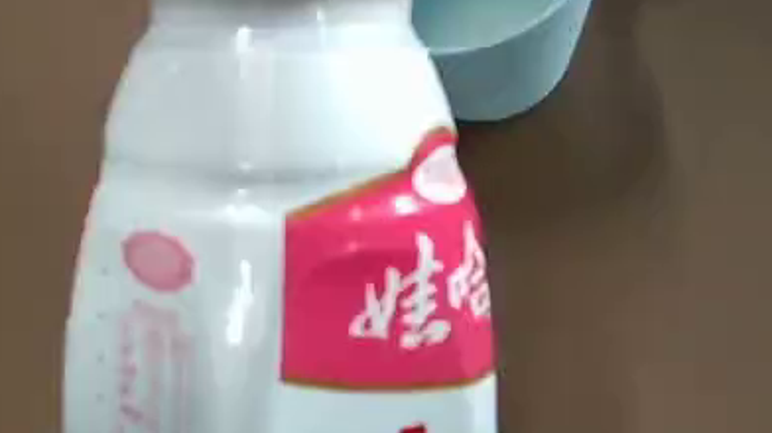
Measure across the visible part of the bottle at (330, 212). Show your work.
True size ~ 4.8 cm
Edge pixels: (89, 212), (475, 212)
Apparent size = 475 - 89 = 386 px
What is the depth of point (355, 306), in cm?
8.5
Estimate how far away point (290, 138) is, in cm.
8.6
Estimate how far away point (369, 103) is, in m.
0.089
